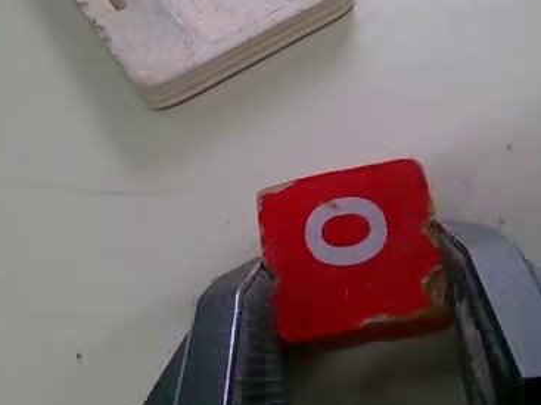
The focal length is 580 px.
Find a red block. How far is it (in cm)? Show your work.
Position in the image: (350, 234)
Opposite edges: (338, 172), (366, 340)
Span in pixels = sqrt((366 - 338)**2 + (340 - 172)**2) = 170 px
Actual span ~ 3.2 cm
Distance = focal length * actual span / span in pixels = 580 * 3.2 / 170 = 10.9 cm
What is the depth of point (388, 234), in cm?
10.1
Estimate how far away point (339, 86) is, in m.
0.136
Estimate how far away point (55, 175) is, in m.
0.136
